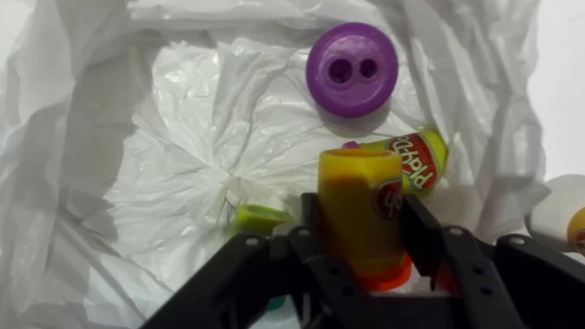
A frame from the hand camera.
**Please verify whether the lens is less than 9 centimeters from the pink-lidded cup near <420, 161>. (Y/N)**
N.

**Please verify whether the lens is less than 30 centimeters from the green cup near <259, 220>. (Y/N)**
Y.

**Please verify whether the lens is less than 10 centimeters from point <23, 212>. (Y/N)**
N.

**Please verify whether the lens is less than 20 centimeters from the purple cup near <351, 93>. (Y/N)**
Y.

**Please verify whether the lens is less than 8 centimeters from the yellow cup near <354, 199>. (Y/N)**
N.

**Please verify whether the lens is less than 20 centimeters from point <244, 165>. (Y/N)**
N.

